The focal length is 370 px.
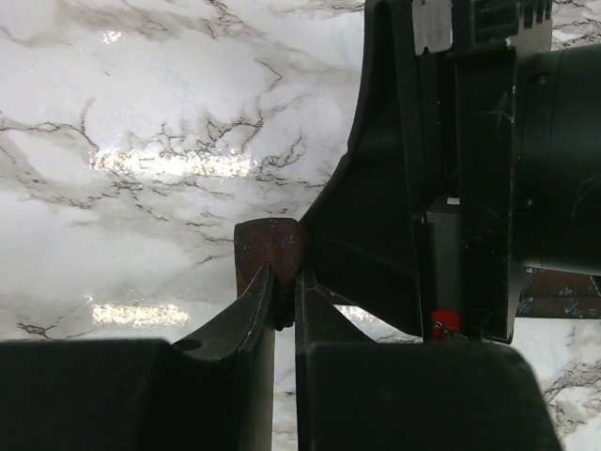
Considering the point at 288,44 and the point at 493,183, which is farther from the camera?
the point at 288,44

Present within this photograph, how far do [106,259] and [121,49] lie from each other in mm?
113

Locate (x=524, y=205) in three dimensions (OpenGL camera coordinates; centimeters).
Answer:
(4.9, 0.5, -8.1)

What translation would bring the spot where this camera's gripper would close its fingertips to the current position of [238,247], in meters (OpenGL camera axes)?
(-0.021, 0.011, -0.006)

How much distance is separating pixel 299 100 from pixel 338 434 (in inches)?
7.94

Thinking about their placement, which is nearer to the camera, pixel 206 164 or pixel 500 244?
pixel 500 244

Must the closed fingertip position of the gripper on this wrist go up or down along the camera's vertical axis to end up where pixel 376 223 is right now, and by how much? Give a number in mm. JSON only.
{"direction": "up", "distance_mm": 21}

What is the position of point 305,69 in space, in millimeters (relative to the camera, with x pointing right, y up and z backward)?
(2, 92, -209)

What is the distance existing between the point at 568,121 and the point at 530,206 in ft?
0.060

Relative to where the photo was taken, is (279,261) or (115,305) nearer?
(279,261)

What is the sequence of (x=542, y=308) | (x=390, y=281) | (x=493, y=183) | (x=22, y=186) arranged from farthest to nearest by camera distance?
1. (x=542, y=308)
2. (x=22, y=186)
3. (x=390, y=281)
4. (x=493, y=183)

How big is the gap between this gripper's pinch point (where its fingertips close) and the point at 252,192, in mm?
75

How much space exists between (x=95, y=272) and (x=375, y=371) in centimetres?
20.6

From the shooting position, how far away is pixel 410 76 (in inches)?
3.37

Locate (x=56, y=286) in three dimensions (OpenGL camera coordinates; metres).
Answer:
(-0.133, -0.030, -0.196)

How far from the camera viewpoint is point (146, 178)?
200 mm

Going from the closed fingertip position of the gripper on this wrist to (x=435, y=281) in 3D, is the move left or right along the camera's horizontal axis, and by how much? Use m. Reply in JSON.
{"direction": "right", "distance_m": 0.041}

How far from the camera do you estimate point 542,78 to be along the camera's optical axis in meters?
0.079

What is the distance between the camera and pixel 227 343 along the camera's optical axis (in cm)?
7.6

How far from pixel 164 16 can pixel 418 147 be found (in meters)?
0.175

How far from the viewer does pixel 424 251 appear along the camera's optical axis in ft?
0.306

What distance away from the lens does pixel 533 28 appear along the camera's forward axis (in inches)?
2.97

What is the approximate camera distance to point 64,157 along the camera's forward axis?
0.194m

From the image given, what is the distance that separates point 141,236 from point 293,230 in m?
0.104

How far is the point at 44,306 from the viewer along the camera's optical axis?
7.72 inches

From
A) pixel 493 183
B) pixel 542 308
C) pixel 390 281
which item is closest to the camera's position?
pixel 493 183

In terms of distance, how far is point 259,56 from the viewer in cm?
20.5
